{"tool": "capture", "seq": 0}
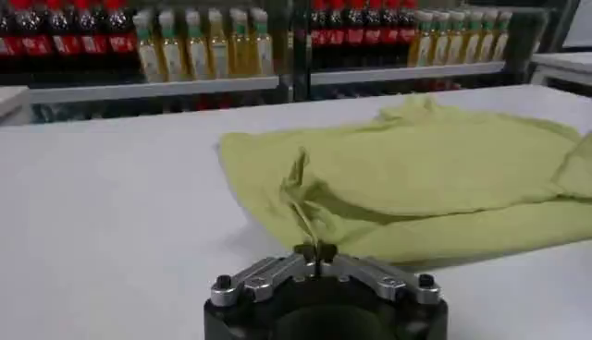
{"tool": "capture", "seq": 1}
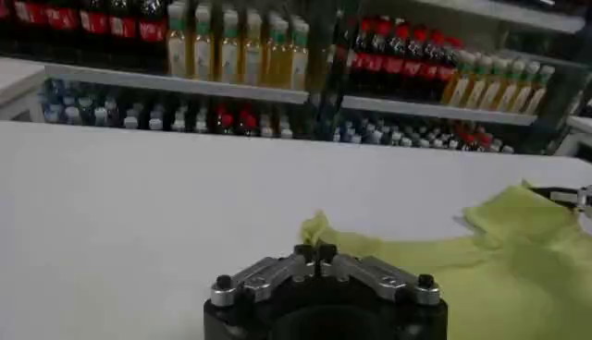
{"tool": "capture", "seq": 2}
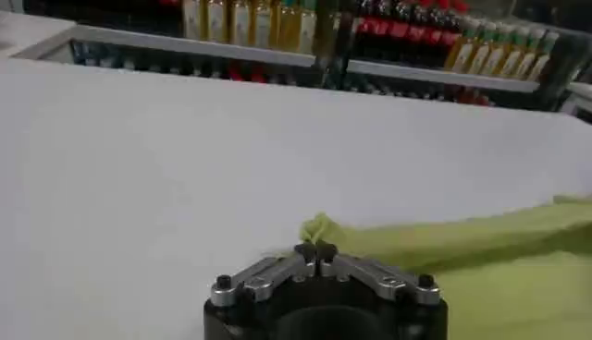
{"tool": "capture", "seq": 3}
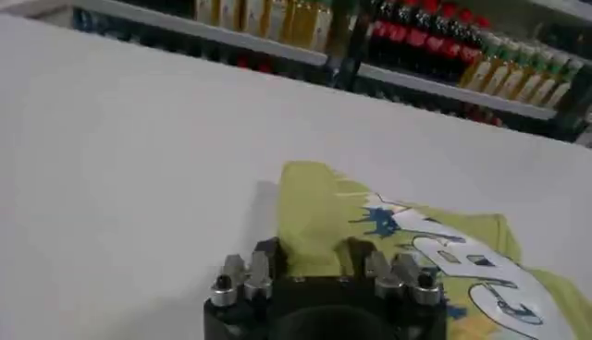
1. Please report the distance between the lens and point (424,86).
Approximately 108.4 cm
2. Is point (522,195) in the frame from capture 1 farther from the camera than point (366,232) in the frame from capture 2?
Yes
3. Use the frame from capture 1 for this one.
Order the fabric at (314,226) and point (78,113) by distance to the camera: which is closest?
The fabric at (314,226)
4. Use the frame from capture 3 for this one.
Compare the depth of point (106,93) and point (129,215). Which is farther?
Point (106,93)
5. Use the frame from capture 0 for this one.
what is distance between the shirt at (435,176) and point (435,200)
Approximately 4.3 cm
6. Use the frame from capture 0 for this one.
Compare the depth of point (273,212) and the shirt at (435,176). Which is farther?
The shirt at (435,176)
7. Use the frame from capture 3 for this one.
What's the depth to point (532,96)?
Approximately 118.0 cm
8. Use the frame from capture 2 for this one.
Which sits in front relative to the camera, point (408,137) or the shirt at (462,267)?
The shirt at (462,267)
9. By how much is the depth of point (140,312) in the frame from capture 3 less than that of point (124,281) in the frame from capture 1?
6.9 cm
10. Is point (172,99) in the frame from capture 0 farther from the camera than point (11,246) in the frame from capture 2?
Yes
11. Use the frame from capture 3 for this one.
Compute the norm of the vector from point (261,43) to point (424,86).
Approximately 58.8 cm
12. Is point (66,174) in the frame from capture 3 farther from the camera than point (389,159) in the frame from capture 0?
No
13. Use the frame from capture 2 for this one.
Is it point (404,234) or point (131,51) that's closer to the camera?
Point (404,234)
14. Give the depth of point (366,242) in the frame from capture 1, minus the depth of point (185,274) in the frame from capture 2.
10.0 cm
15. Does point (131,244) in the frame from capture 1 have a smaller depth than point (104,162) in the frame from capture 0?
Yes
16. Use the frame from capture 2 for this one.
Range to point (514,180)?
Approximately 42.8 cm
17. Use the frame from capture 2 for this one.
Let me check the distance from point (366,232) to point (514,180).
Approximately 28.6 cm
